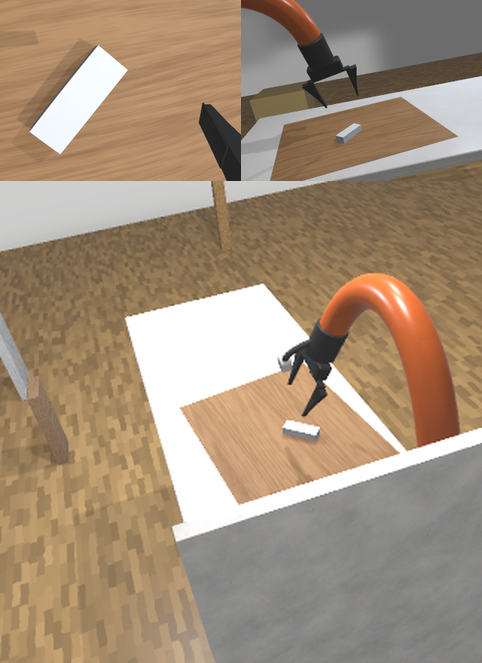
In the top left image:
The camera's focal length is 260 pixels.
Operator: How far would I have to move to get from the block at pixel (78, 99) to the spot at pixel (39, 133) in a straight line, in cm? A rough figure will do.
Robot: 4cm
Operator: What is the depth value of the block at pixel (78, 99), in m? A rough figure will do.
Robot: 0.19m
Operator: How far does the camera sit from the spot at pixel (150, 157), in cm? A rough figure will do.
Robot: 23cm
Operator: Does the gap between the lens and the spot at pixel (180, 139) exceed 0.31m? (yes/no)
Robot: no
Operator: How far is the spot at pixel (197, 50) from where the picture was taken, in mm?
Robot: 227mm
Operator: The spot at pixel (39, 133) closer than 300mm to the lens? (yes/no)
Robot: yes
